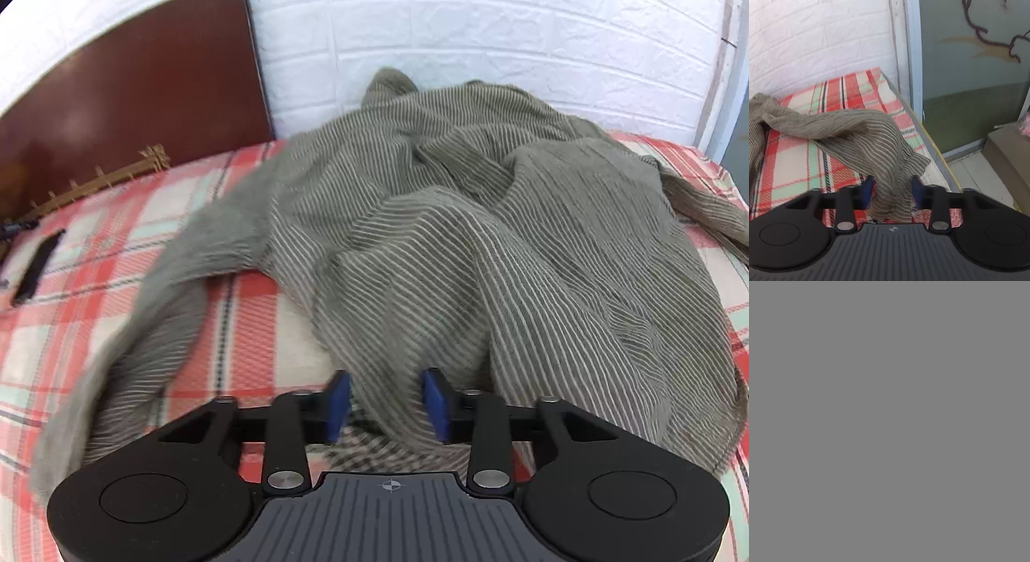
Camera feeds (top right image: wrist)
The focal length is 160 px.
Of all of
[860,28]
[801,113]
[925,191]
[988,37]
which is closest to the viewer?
[925,191]

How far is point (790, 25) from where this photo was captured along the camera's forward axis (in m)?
0.32

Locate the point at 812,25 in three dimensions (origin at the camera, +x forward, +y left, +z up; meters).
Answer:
(0.346, 0.230, 0.340)

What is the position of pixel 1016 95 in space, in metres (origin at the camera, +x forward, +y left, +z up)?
(0.748, -0.789, 0.283)

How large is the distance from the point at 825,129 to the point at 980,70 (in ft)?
2.21

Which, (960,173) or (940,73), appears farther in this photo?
(960,173)

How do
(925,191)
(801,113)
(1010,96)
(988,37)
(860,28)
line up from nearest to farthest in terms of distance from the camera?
(925,191) → (801,113) → (860,28) → (988,37) → (1010,96)

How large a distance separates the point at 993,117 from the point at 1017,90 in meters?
0.24

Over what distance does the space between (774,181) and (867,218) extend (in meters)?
0.18

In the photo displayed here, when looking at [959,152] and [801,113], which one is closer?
[801,113]

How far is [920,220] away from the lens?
132 mm

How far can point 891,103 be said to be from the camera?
293mm

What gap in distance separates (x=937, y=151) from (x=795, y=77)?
490 mm

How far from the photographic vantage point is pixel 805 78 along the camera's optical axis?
451 millimetres

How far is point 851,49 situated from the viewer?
0.44m

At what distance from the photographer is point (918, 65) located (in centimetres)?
49.6

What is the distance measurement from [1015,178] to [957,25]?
0.80m

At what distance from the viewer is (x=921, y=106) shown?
0.62 meters

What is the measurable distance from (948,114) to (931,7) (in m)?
0.47

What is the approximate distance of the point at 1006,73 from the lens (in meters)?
0.62

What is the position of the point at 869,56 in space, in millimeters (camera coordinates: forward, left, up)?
(471, 64, 274)

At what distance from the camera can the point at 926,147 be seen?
0.21 meters

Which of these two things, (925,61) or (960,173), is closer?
(925,61)
